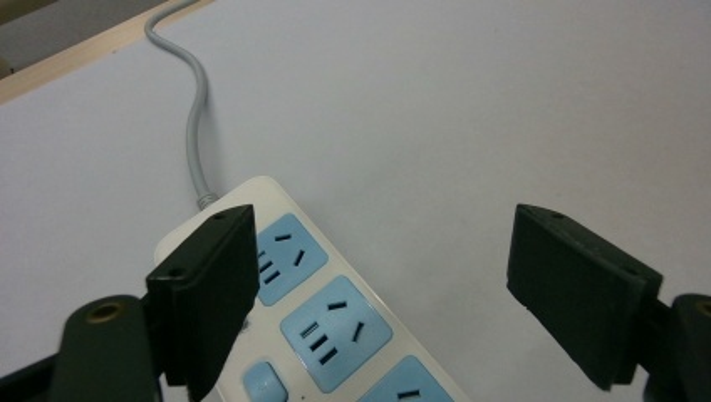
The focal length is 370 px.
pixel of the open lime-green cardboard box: Not in frame.
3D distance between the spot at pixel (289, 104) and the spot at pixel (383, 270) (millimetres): 145
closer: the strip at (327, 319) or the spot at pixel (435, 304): strip at (327, 319)
